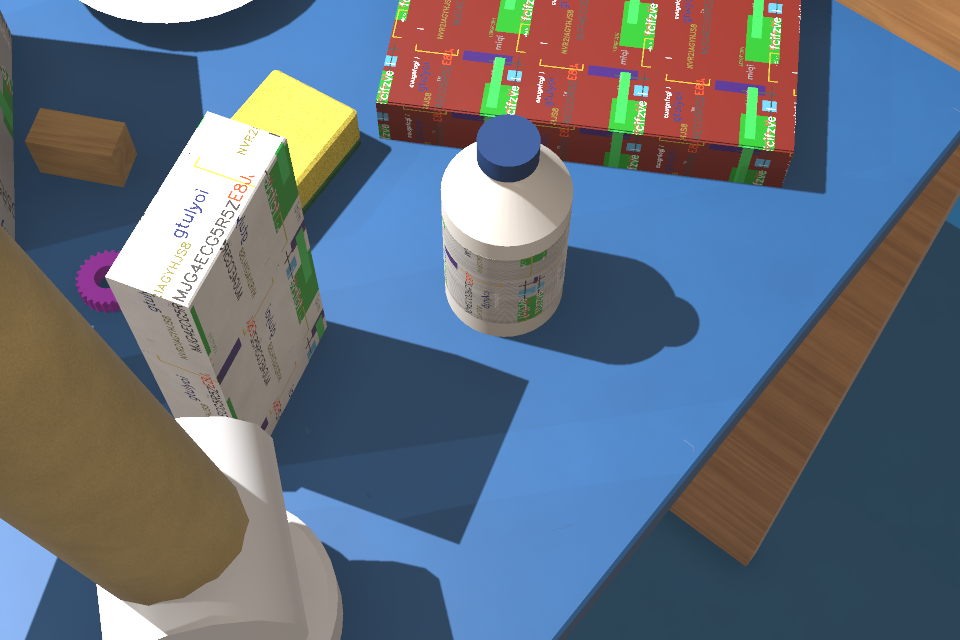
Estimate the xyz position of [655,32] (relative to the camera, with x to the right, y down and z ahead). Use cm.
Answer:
(10.3, -16.8, 78.1)

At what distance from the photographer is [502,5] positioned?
791 millimetres

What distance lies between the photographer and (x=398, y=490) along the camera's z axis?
0.683 metres

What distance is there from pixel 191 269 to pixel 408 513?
19.7 cm

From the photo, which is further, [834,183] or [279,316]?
[834,183]

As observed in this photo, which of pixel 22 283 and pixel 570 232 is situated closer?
pixel 22 283

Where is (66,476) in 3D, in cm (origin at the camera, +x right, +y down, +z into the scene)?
(-12.4, 4.7, 39.9)

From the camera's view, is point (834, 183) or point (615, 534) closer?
point (615, 534)

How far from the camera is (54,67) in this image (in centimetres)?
81.3

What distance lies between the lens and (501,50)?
0.775 m

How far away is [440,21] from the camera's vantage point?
2.576 feet

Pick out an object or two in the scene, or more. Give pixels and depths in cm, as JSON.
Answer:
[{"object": "block", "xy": [81, 147], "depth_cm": 74.8}]

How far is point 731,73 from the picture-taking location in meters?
0.767

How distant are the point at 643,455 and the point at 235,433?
23.4 centimetres

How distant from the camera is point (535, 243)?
64.6 cm

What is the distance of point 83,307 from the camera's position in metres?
0.734

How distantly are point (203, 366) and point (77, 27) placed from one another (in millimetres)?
340

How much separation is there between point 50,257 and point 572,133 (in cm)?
30.2
